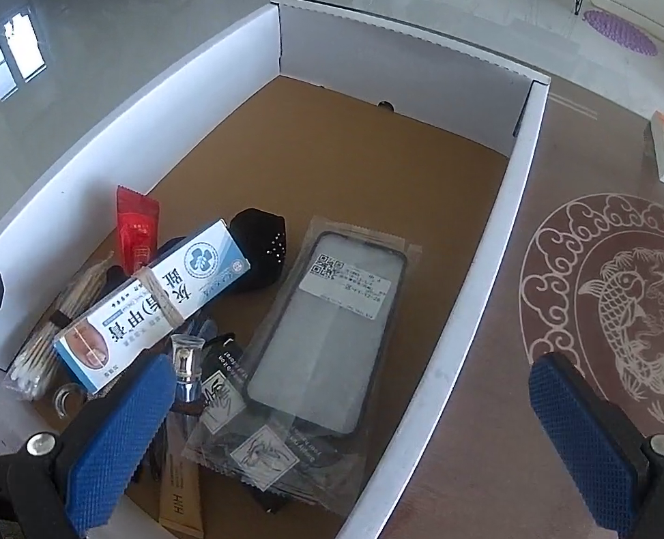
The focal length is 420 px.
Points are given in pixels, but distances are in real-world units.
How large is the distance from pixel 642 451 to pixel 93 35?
2.45 metres

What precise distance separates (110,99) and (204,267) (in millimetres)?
1547

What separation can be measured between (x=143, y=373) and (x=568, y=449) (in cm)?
10.4

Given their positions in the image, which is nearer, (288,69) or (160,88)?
(160,88)

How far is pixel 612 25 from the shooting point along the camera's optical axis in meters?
1.70

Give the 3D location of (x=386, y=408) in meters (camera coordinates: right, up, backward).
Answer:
(0.036, -0.096, -0.275)

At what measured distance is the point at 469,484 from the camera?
0.25 metres

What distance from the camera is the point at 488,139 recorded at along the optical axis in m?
0.40

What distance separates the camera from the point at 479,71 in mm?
343

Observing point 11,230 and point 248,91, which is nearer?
point 11,230

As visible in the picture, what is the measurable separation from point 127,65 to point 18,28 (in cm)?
152.7

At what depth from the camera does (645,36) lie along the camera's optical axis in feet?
5.51

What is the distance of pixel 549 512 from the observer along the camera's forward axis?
23.2cm

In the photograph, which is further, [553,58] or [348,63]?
[553,58]

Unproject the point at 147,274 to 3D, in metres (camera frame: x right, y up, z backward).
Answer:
(-0.105, -0.004, -0.223)

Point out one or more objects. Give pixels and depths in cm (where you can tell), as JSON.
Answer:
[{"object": "white-walled cardboard box", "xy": [487, 243]}, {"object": "tan tube", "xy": [183, 505], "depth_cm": 22.9}, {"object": "bagged phone case", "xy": [329, 331]}]

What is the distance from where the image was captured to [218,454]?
0.778 feet

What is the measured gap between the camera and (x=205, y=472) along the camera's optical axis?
0.25 m
